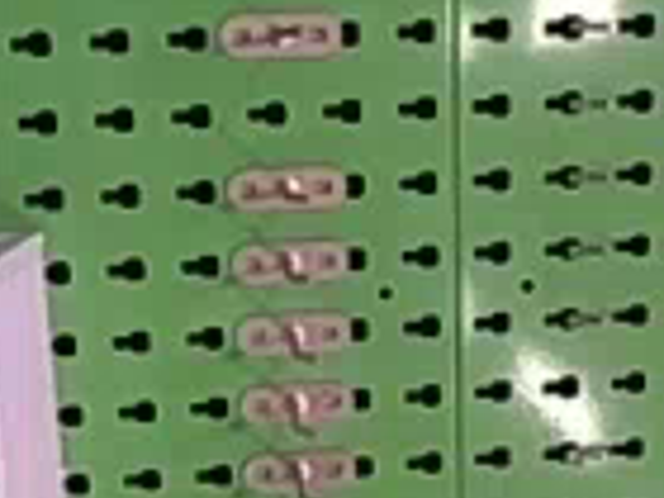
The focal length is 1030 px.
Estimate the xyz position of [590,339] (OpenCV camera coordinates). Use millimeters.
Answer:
(183, 64, 721)

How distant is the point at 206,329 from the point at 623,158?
0.312m

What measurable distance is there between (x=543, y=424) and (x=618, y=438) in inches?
2.26

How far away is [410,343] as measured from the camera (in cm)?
71.1

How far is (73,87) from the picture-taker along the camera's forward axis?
0.668m

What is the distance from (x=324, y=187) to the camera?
689mm

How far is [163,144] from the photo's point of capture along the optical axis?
0.678 meters

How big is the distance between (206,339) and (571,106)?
302 millimetres

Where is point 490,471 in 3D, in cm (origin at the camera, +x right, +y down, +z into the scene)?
(11.4, 16.1, 73.0)

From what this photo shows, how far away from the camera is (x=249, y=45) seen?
0.670 metres

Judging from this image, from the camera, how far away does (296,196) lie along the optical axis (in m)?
0.689

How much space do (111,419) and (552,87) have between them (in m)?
0.375

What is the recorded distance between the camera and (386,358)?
71.1cm

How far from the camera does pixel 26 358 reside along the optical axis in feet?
2.011

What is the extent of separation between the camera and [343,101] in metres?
0.702

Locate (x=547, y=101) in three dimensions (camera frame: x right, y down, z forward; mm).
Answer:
(150, -102, 718)

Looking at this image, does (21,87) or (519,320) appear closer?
(21,87)

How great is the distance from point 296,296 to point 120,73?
187mm

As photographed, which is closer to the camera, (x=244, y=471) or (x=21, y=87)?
(x=21, y=87)

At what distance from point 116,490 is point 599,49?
17.65 inches
